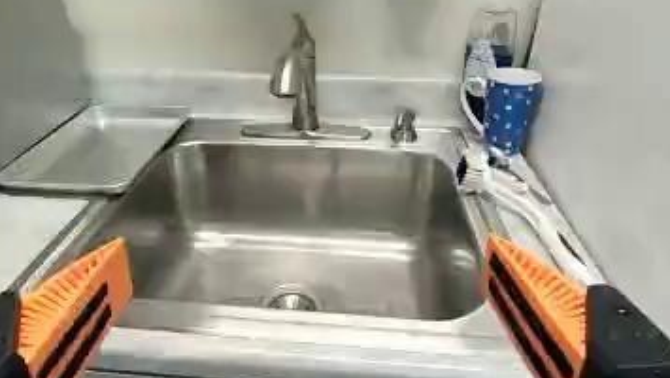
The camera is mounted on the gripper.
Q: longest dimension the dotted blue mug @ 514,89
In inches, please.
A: Probably 5.9 inches.
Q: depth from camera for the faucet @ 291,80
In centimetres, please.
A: About 65.5 centimetres.
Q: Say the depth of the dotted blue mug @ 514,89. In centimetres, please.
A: Roughly 75.7 centimetres.
